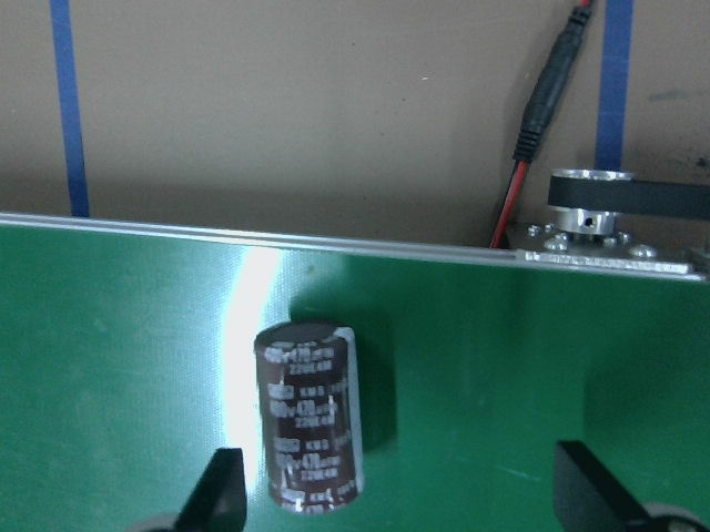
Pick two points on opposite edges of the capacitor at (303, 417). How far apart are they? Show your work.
Real size ≈ 3.0 cm
Edge pixels: (262, 421), (359, 413)
Apparent size = √((359 - 262)² + (421 - 413)²) = 97 px
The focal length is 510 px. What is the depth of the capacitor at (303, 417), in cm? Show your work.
Distance = focal length × real size / apparent size = 510 × 3.0 / 97 = 15.8 cm
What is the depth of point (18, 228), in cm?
18.6
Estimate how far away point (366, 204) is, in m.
0.225
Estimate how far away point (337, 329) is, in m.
0.160
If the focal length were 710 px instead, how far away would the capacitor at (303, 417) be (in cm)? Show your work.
Distance = focal length × real size / apparent size = 710 × 3.0 / 97 = 22.0 cm
